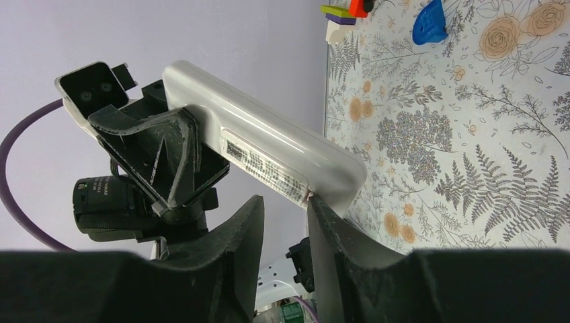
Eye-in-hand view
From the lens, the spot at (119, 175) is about 0.29m away.
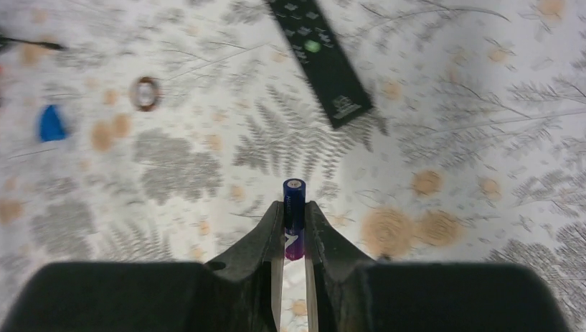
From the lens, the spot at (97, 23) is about 0.38m away.
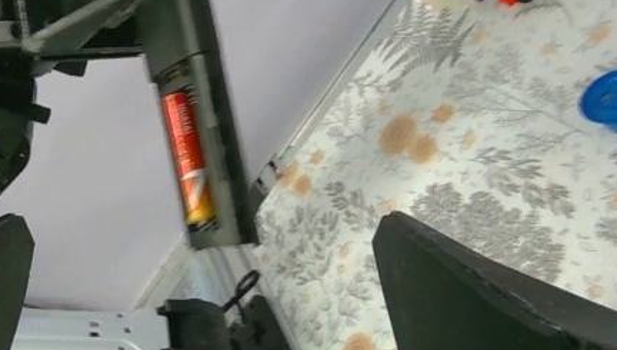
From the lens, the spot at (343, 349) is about 0.61m away.
